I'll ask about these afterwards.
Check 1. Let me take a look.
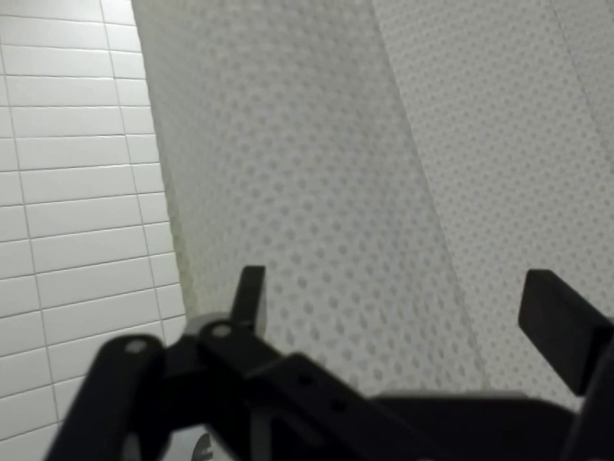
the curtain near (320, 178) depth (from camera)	19.1 centimetres
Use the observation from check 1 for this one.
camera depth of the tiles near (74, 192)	111.3 centimetres
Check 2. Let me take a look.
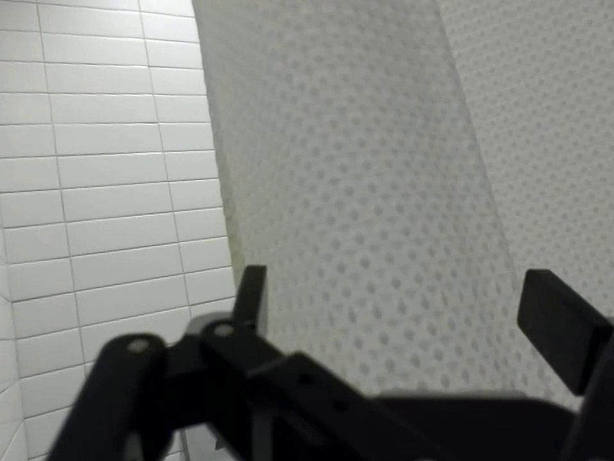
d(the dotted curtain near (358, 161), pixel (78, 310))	103.0 centimetres
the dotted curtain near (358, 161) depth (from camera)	19.1 centimetres
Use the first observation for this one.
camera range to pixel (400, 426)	7.5 centimetres
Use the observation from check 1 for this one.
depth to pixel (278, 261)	18.0 centimetres
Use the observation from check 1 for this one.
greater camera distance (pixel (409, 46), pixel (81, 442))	pixel (409, 46)
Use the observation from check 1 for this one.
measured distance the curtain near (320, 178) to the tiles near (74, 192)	107.9 centimetres
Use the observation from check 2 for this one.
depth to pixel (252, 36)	22.0 centimetres
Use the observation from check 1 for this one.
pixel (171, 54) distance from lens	21.7 centimetres
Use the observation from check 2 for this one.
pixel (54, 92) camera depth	112.6 centimetres
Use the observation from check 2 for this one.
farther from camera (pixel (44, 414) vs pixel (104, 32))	pixel (104, 32)
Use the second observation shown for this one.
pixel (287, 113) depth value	20.3 centimetres
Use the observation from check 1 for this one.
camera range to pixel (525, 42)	32.4 centimetres
